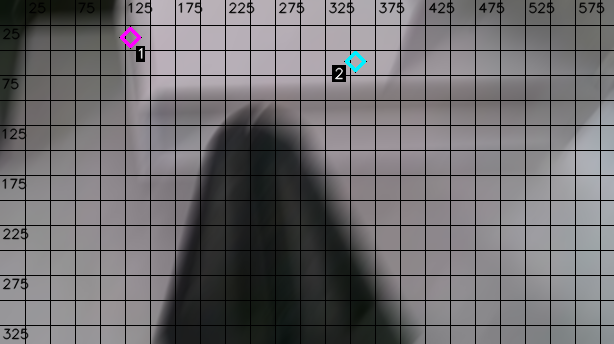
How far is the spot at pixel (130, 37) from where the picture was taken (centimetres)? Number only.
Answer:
51.2
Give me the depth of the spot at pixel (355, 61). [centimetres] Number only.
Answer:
57.9
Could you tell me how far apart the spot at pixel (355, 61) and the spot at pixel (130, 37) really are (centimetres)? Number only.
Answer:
20.7
